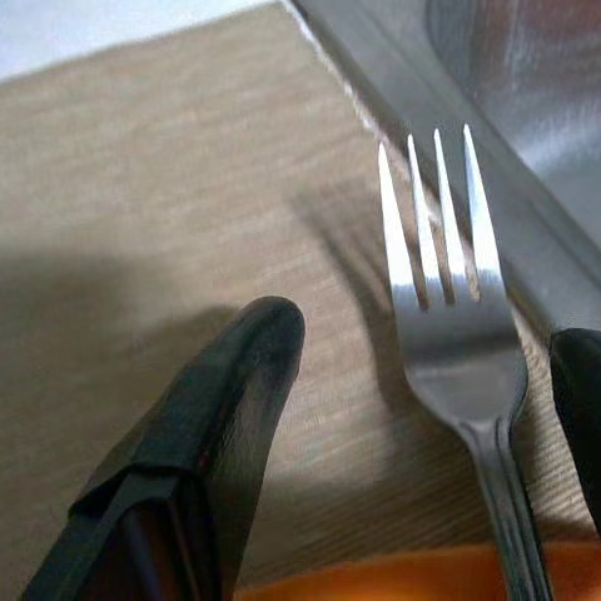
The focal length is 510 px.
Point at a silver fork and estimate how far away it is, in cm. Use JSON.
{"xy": [461, 344], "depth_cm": 12.1}
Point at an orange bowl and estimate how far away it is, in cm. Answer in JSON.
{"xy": [461, 572], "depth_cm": 8.8}
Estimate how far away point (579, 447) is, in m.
0.089
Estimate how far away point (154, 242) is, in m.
0.151
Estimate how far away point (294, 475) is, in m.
0.113
